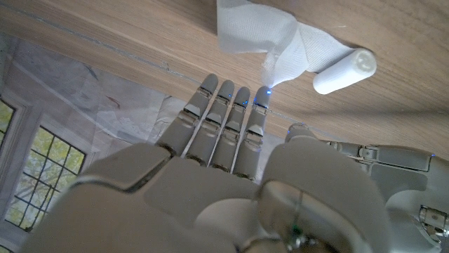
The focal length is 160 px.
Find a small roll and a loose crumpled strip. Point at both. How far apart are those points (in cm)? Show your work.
Small roll: pixel (344, 70), depth ≈ 14.7 cm
Loose crumpled strip: pixel (254, 31), depth ≈ 15.7 cm
Offset in the image plane ≈ 9.2 cm
Depth offset = 15.7 − 14.7 = 1.0 cm
Total distance = √(offset in the image plane² + depth offset²) = √(9.2² + 1.0²) = 9.3 cm
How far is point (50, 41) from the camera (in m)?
0.425
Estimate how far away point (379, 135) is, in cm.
32.0
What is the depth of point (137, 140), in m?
0.561
